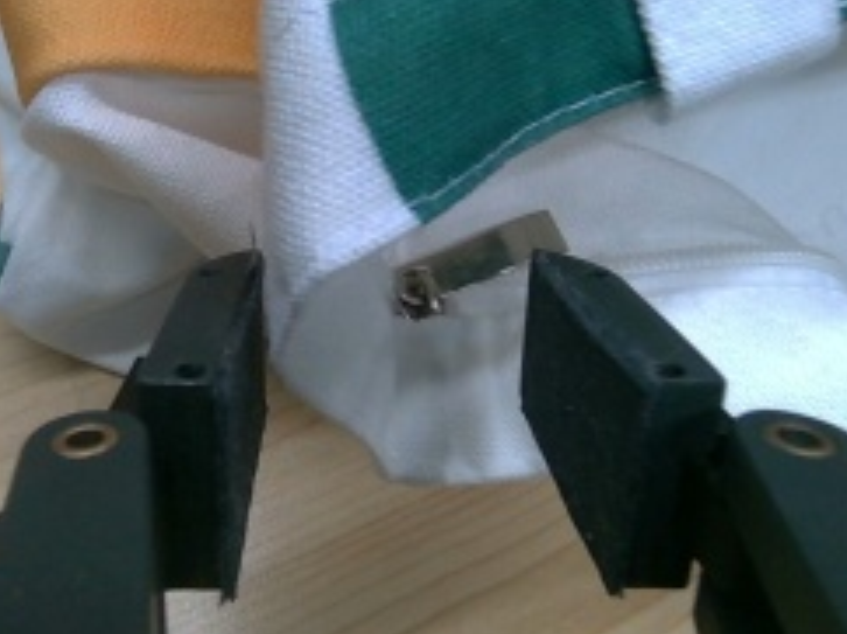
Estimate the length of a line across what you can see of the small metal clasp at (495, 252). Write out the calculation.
Physical span ≈ 3.2 cm
Endpoints: (396, 303), (555, 223)
Span in pixels = √((555 − 396)² + (303 − 223)²) = 178 px
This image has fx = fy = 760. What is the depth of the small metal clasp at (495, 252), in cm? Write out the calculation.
Distance from the camera = focal length × physical span / span in pixels = 760 × 3.2 / 178 = 13.7 cm
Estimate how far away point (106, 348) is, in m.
0.179
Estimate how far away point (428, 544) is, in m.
0.165
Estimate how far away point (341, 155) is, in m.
0.084
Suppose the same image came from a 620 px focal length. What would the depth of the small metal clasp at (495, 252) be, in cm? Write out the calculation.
Distance from the camera = focal length × physical span / span in pixels = 620 × 3.2 / 178 = 11.1 cm
